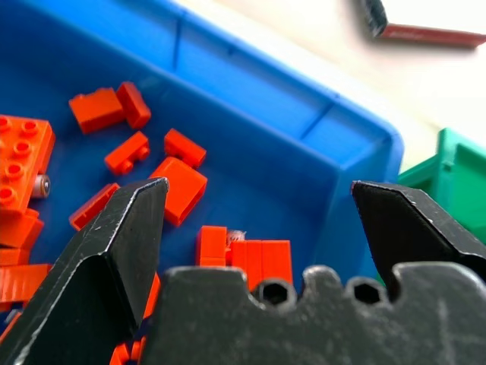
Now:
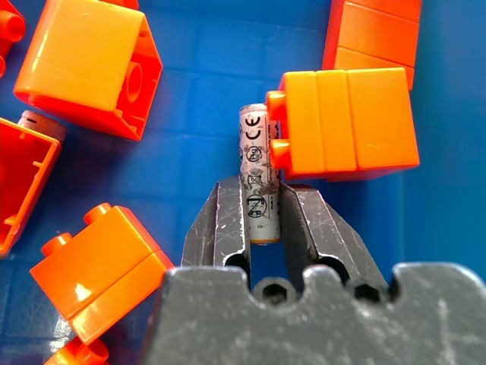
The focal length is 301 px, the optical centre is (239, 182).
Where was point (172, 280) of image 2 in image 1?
on the gripper
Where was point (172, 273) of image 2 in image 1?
on the gripper
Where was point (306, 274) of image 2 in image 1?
on the gripper
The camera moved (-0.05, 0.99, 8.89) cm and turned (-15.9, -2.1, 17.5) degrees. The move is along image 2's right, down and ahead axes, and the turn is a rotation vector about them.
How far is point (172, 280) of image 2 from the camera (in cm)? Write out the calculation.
In image 1: it moves with the camera, so can't triangulate
Estimated depth ≈ 5.5 cm
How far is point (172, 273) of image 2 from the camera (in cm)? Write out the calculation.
In image 1: it moves with the camera, so can't triangulate
Estimated depth ≈ 5.7 cm
